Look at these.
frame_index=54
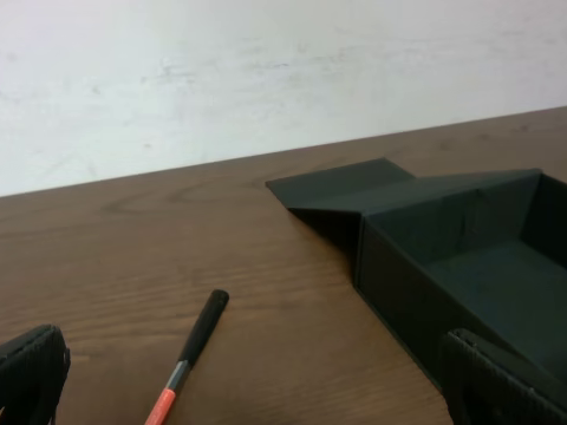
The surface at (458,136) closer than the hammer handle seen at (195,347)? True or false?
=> false
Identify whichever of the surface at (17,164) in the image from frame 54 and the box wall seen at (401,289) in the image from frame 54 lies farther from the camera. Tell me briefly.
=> It's the surface at (17,164) in the image from frame 54.
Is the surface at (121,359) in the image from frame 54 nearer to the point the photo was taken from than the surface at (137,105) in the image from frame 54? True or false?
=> true
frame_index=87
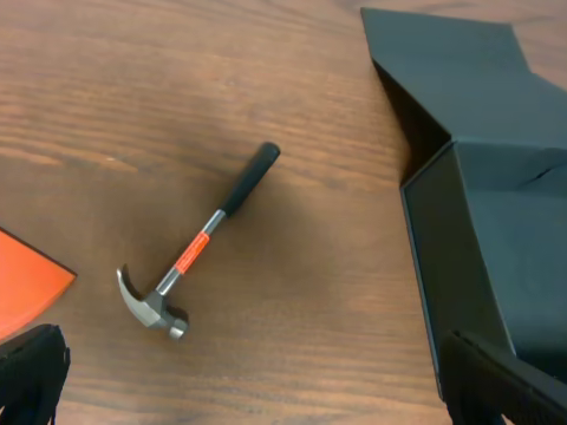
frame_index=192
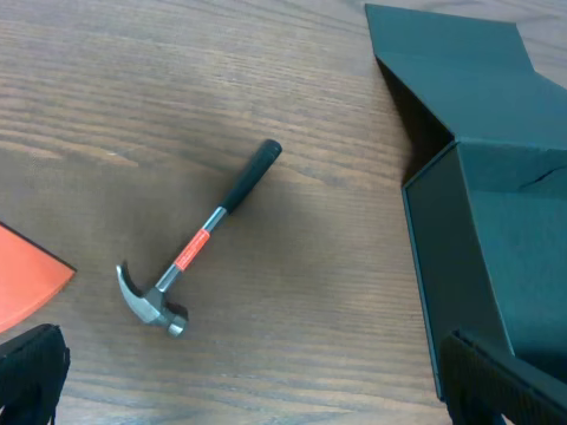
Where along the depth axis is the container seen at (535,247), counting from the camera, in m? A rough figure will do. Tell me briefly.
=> 0.37 m.
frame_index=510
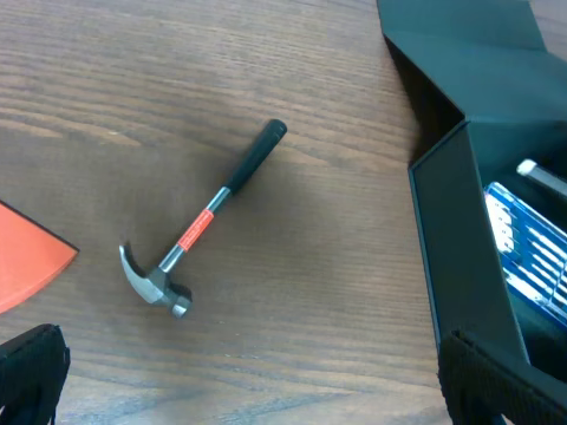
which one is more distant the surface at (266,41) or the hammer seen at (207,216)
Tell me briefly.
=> Farther: the surface at (266,41)
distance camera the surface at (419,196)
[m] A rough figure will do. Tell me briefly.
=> The surface at (419,196) sits about 0.34 m away.
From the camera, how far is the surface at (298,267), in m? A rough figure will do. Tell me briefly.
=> 0.30 m, roughly.
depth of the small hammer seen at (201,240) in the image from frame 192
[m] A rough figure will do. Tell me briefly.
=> The depth is 0.29 m.
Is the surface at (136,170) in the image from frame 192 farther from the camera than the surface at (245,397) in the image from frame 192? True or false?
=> true
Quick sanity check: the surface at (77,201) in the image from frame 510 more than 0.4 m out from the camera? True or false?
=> false
